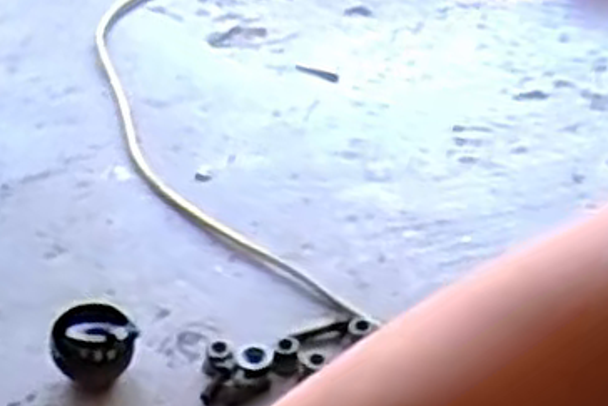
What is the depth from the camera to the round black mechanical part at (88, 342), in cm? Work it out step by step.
Edges: (93, 301), (93, 392)
True size parallel to the image plane ≈ 7.6 cm
Size in the image = 392 − 301 = 91 px
Focal length ≈ 1110 px
Distance = focal length × true size ÷ size in the image = 1110 × 7.6 ÷ 91 = 92.7 cm
